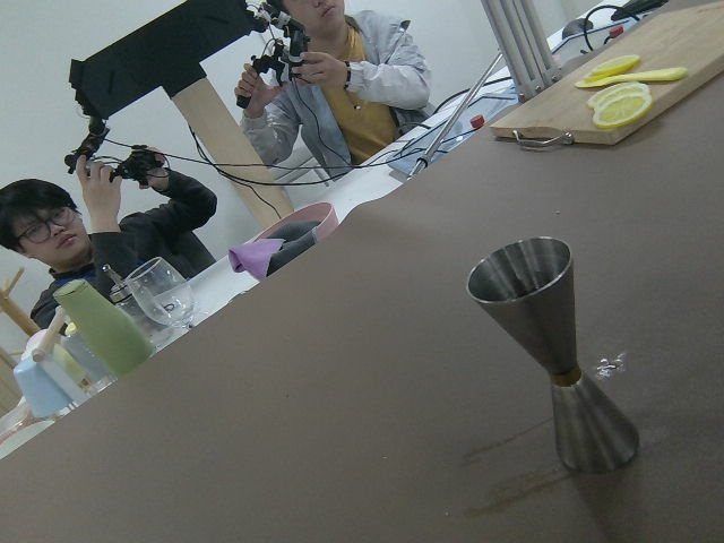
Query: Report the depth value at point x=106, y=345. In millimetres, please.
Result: About 817 mm.
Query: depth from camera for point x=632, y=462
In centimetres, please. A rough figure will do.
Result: About 29 cm.
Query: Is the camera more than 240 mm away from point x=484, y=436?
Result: Yep.
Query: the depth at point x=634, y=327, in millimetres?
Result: About 393 mm.
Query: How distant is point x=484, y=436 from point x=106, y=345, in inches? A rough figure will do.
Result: About 26 in.
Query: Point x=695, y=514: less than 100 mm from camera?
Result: Nope.
